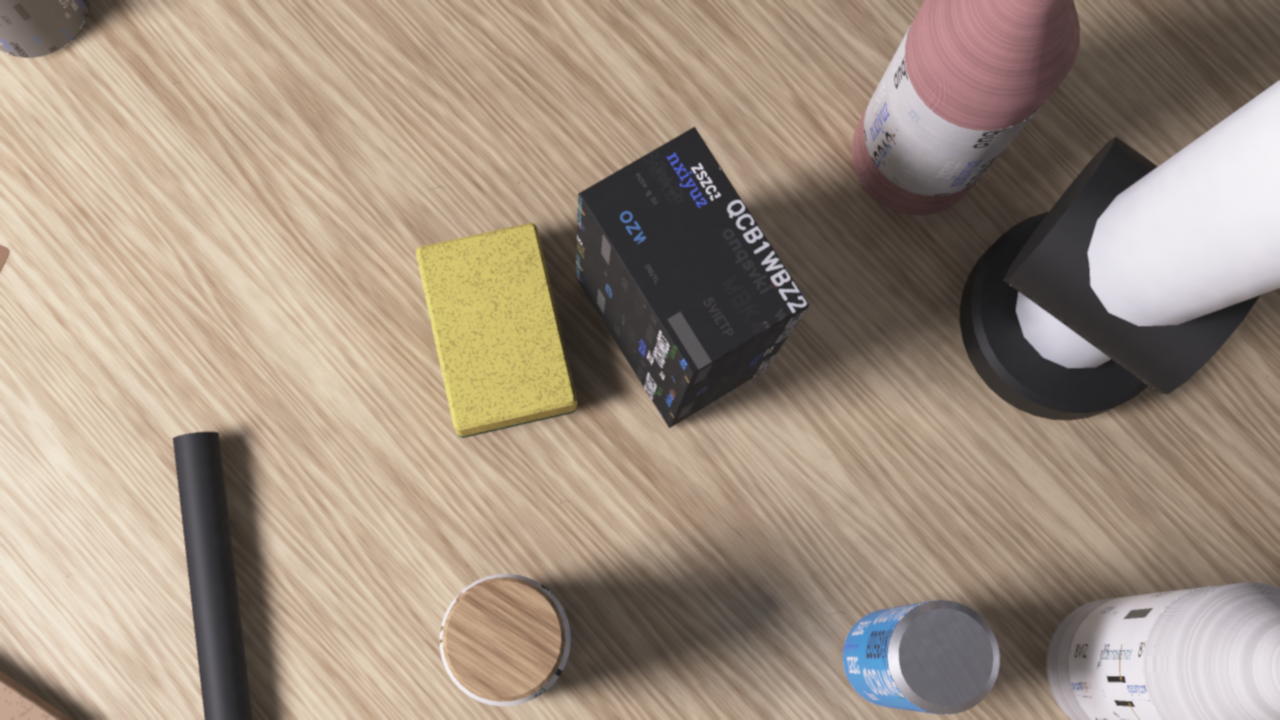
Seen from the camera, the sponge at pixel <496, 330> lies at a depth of 86.7 cm.
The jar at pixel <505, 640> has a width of 6.1 cm.
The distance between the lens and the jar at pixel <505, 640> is 74.3 cm.
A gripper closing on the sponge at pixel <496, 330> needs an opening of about 6.7 cm.
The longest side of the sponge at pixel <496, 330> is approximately 10.8 cm.
